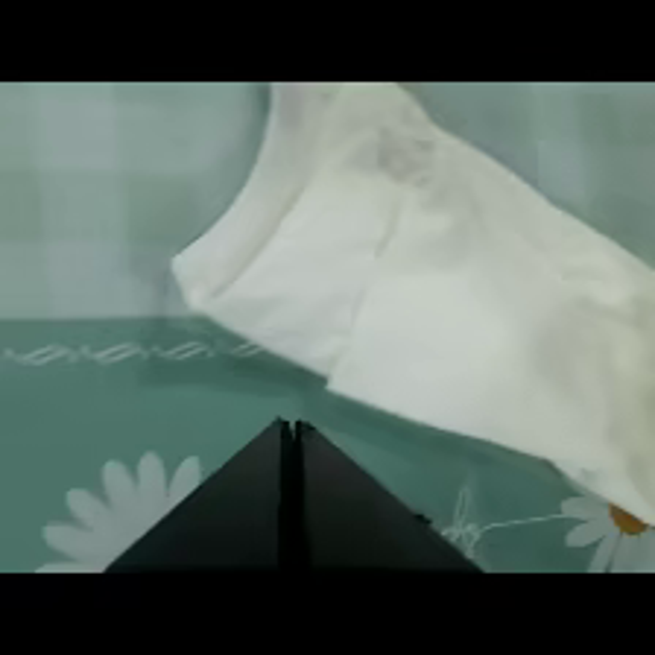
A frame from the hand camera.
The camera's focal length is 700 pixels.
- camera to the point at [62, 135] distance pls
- 13.8 in, roughly.
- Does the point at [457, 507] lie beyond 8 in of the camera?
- Yes
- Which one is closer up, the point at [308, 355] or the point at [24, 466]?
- The point at [24, 466] is closest.
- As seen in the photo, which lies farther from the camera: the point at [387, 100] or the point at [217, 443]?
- Looks like the point at [387, 100].
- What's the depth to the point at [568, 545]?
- The depth is 17.5 in.
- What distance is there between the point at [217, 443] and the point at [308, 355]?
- Estimated: 2.7 in.
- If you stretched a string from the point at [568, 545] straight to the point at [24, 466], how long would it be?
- Roughly 12.9 in.
